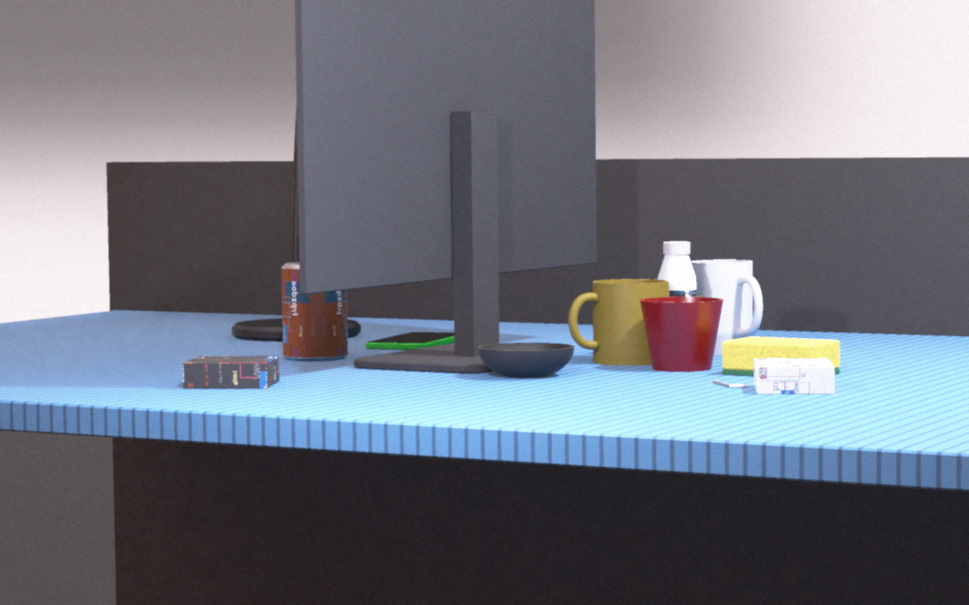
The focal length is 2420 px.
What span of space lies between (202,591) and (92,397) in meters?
1.216

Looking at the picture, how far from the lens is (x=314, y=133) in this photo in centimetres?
243.6

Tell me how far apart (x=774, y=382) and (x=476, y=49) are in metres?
0.587

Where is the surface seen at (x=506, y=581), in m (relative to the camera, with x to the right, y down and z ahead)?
(0.031, 0.381, 3.302)

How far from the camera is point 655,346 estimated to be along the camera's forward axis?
2.574 metres

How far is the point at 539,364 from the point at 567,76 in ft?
1.666

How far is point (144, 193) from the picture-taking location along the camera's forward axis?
11.666ft

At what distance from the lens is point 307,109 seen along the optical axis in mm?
2425

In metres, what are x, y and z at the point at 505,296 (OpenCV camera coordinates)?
(0.028, -0.009, 3.273)

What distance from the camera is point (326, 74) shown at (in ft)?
8.044

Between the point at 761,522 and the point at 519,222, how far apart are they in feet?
1.928

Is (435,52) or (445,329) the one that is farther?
(445,329)

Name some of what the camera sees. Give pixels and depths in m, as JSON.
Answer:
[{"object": "bowl", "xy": [526, 358], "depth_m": 2.490}, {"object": "phone", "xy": [412, 341], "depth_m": 2.891}]

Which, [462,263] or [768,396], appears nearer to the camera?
[768,396]

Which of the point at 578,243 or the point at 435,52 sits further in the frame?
the point at 578,243

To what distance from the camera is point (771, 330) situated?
121.44 inches

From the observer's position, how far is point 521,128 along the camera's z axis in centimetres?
278.7

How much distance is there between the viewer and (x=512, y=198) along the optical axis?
277.4 cm
